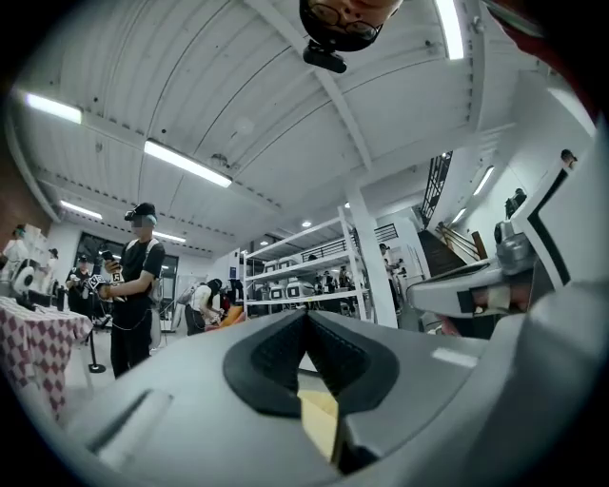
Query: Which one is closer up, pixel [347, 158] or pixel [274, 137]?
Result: pixel [274, 137]
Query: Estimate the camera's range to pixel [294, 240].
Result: 6.9 feet
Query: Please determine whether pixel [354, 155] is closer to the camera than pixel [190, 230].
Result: yep
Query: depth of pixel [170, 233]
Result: 11.2 feet
